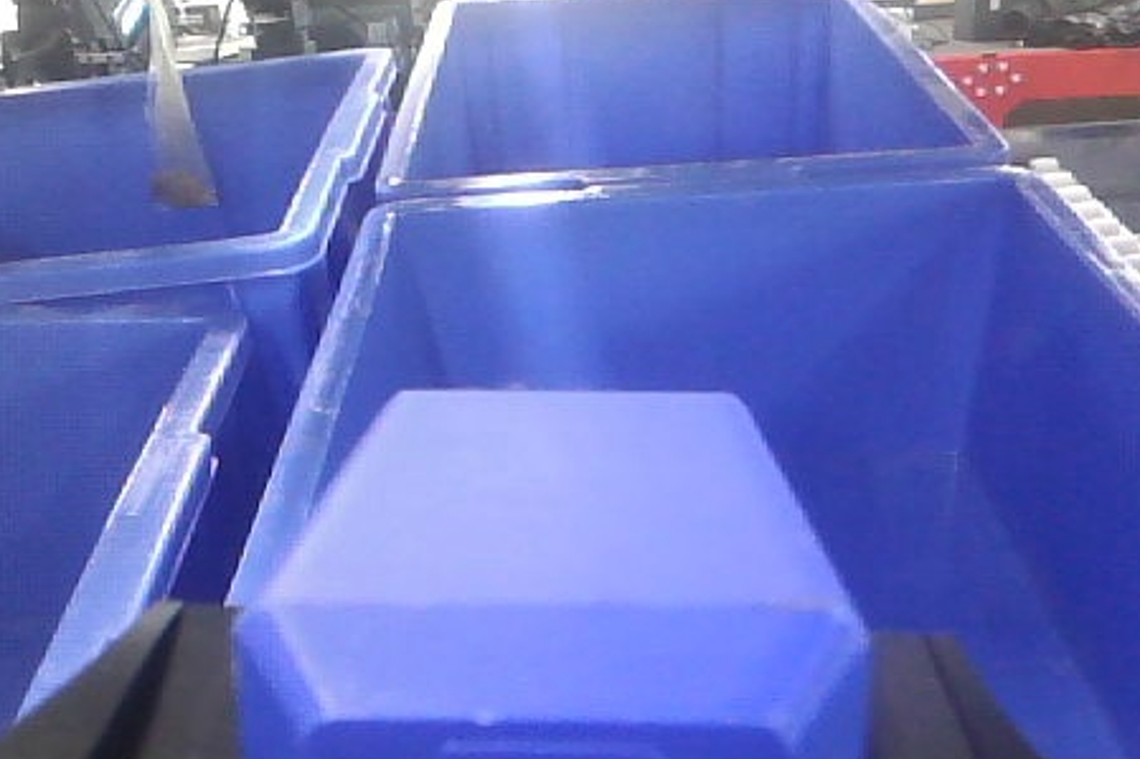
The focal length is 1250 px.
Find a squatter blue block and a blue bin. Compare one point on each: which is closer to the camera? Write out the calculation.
Squatter blue block: pixel (557, 651), depth ≈ 7.8 cm
Blue bin: pixel (580, 87), depth ≈ 108.1 cm
Compare the depths: 7.8 < 108.1
Closer to the camera: squatter blue block
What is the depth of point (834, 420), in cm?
71.2
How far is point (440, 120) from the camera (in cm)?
87.2
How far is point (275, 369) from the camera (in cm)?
59.3
